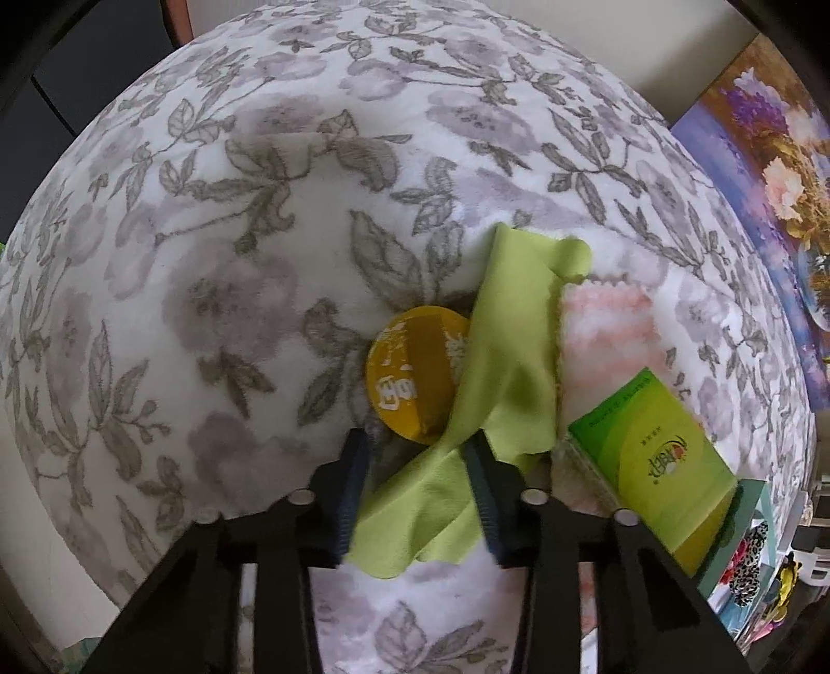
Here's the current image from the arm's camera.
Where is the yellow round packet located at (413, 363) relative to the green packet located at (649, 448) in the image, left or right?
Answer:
left
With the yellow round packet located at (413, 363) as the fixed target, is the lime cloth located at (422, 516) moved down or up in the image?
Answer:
up
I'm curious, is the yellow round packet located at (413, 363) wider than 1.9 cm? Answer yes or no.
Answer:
Yes
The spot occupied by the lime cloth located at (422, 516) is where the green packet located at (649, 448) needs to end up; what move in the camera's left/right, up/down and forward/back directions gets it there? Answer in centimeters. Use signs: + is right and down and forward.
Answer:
(-7.7, 2.8, 2.5)
